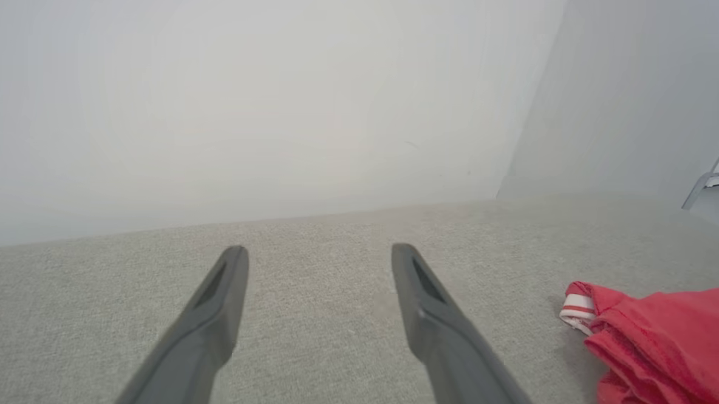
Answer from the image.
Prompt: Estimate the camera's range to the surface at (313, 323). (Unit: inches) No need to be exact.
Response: I'd say 10 inches.

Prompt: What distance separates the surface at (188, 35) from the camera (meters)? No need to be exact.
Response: That's 0.42 meters.

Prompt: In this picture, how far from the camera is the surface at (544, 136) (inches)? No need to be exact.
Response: Approximately 31 inches.

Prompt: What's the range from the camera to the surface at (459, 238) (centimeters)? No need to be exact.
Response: The depth is 38 centimeters.

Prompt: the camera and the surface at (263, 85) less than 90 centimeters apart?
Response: yes

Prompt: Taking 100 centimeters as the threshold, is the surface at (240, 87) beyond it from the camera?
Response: no

